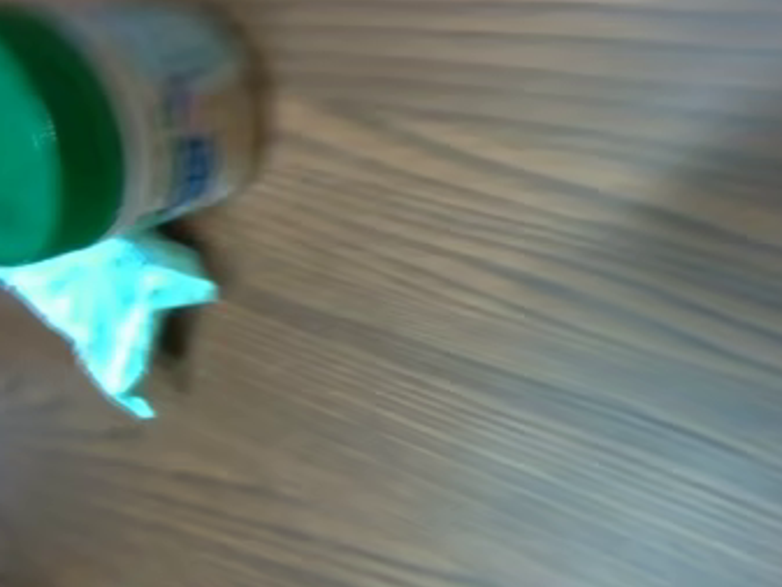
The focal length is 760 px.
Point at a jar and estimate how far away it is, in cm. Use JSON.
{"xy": [66, 117], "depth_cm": 18.5}
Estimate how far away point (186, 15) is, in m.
0.235
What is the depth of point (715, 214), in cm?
19.9
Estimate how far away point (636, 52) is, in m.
0.192
